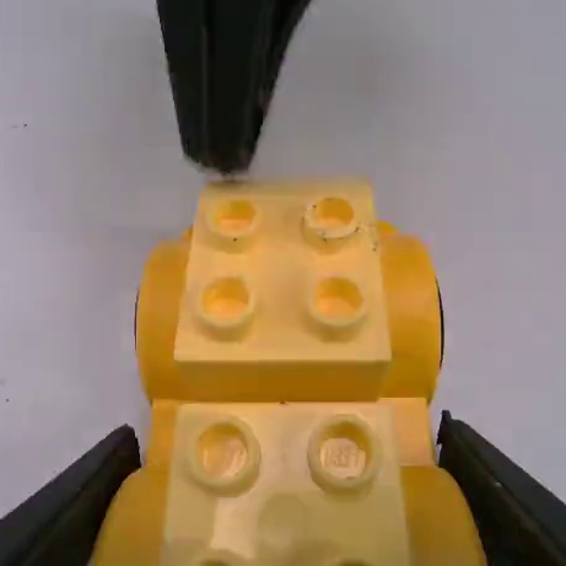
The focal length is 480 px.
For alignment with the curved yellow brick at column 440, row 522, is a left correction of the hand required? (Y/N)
N
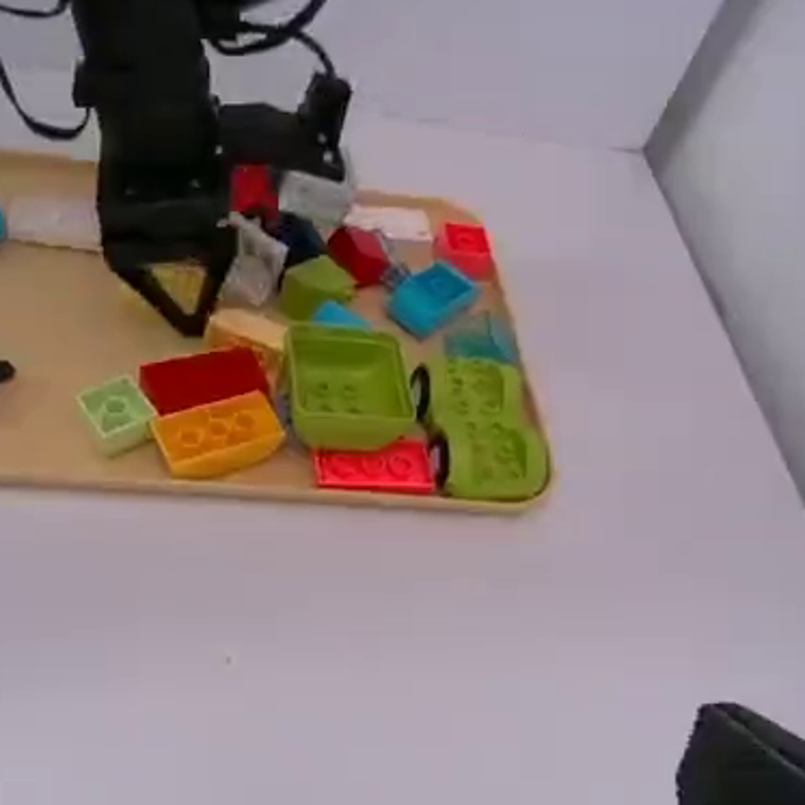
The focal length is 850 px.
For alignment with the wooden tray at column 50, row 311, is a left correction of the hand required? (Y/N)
Y
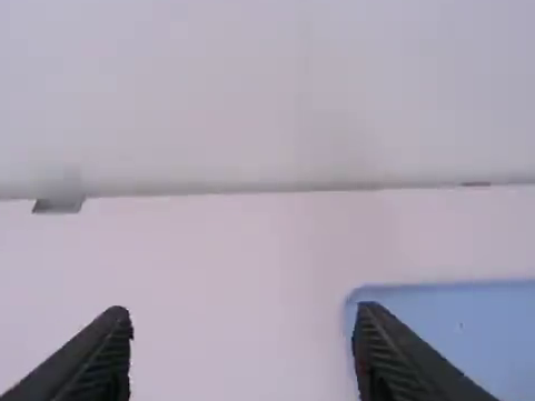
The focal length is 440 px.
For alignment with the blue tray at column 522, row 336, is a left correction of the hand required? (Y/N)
N
